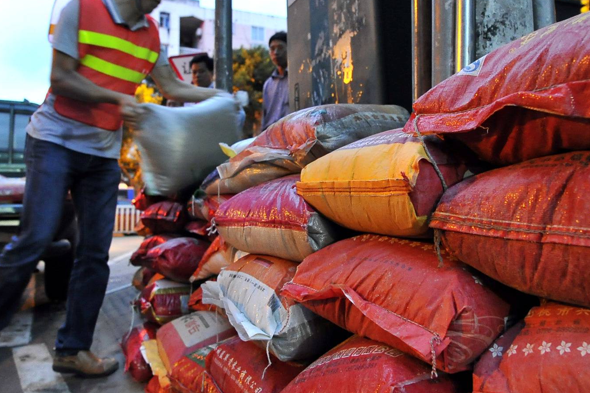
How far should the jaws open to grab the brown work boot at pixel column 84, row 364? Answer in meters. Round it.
0.1 m
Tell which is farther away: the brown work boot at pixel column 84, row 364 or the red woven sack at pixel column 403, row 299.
The brown work boot
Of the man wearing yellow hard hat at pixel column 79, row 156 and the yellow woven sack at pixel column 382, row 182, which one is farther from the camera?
The man wearing yellow hard hat
